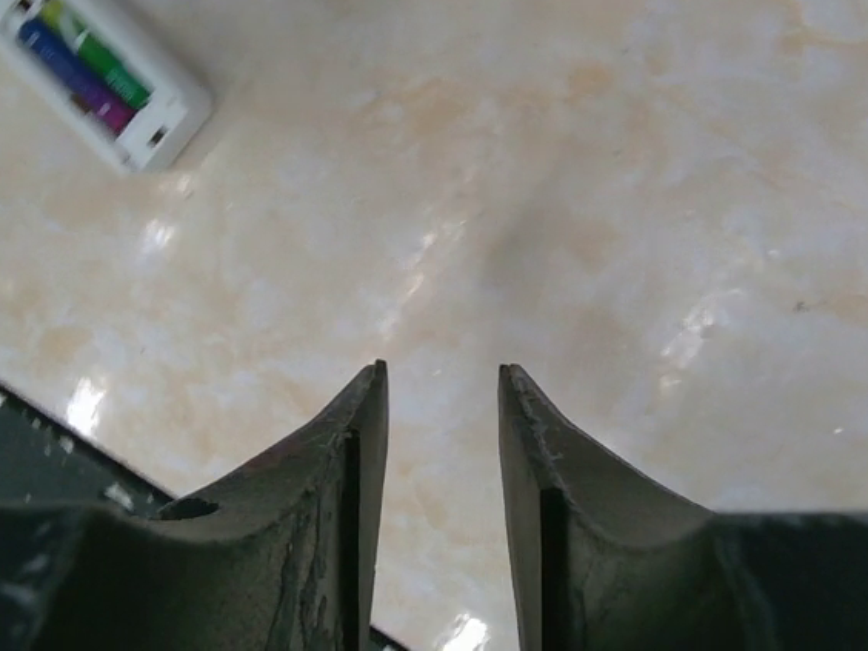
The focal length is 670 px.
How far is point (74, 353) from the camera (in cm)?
25.1
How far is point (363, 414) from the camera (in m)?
0.113
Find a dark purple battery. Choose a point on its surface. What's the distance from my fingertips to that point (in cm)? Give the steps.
Where the fingertips would meet: at (442, 378), depth ≈ 14.9 cm
Dark purple battery: at (36, 36), depth ≈ 20.7 cm
Forward = object depth − fingertip depth = 20.7 − 14.9 = 5.8 cm
Right of the fingertips ≈ -12.9 cm
Down from the fingertips ≈ -9.9 cm
Total distance = √(forward² + right² + down²) = √(5.8² + (-12.9)² + (-9.9)²) = 17.3 cm
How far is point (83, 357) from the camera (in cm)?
25.1
